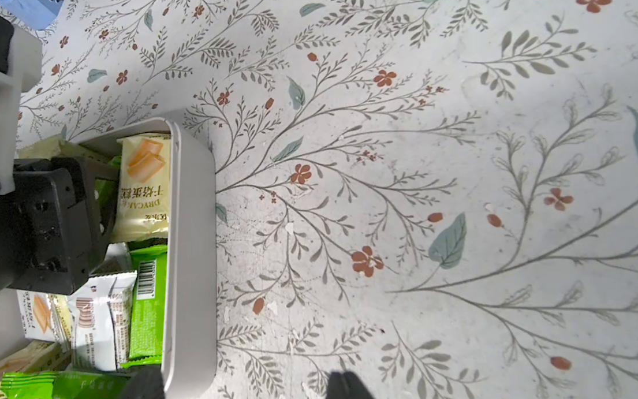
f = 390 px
Which is further off, the surface at (566, 251) or the surface at (238, 227)?
=> surface at (238, 227)
For the log: distance between the surface at (130, 357) and the surface at (575, 53) in centimetres? Leave out the unit.
=> 34.0
So how far away from us is the surface at (575, 53) in this picture in centimetres? Leave out the unit.
=> 27.0
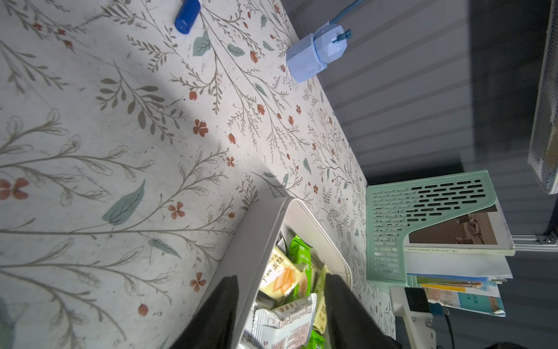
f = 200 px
Which is further off, the surface at (288, 329) or the surface at (253, 65)?
=> surface at (253, 65)
For the log: distance between the surface at (507, 114) and the surface at (466, 293) in centimetres? Leave out the unit.
=> 48.1
So how far away from us is the surface at (266, 57) in this picture in centimetres? Leave out the unit.
=> 31.1
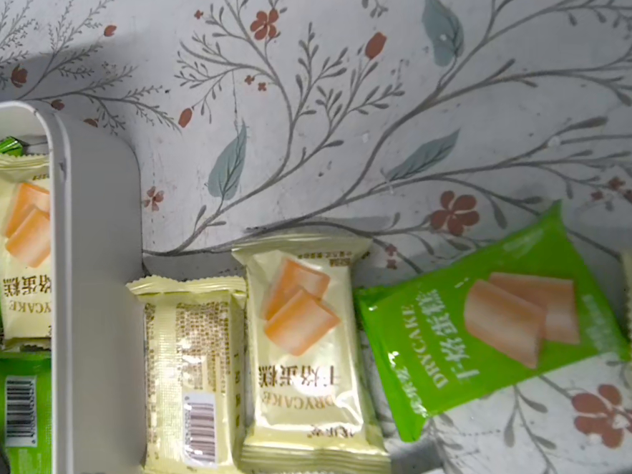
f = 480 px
Which is further off, the surface at (205, 41) or the surface at (464, 327)?
=> surface at (205, 41)
For the log: distance between the surface at (555, 346) and the surface at (464, 327) in centimetres? Leave out the unit.
=> 2.6
So how far away from us is the surface at (36, 262) in this picture in centimetres? Leave out the unit.
=> 18.5
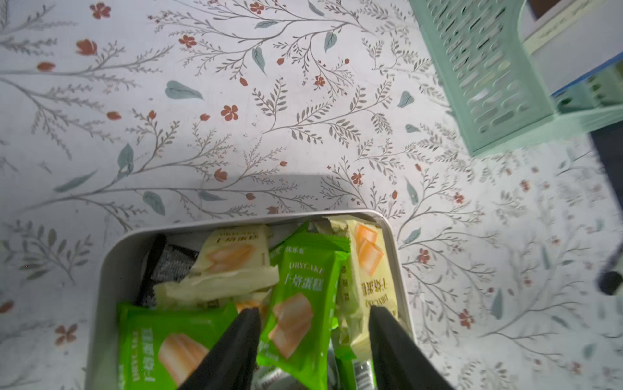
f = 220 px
Which is further off, the surface at (331, 273) or the surface at (561, 276)?
=> surface at (561, 276)
For the log: distance between the surface at (331, 273) and the surface at (240, 361) in centimetres? Leave out the unit.
=> 7.3
So how far away from us is the surface at (335, 37) in this picture in centimetres? Leave out the unit.
=> 27.5
